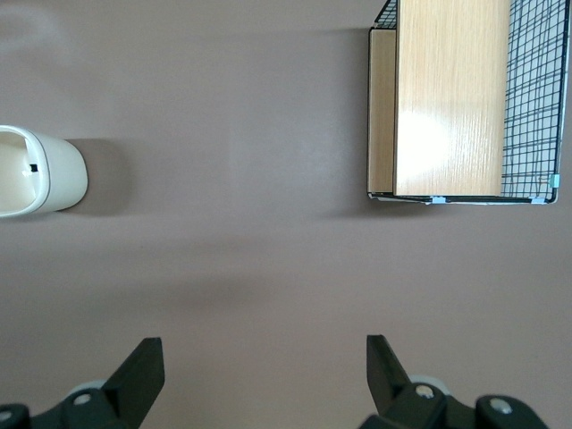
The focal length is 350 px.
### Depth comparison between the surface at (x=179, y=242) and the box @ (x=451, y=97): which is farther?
surface at (x=179, y=242)

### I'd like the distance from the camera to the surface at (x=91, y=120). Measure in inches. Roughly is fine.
24

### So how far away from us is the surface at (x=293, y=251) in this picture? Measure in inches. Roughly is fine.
26

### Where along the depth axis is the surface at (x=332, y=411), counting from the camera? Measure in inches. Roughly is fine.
27

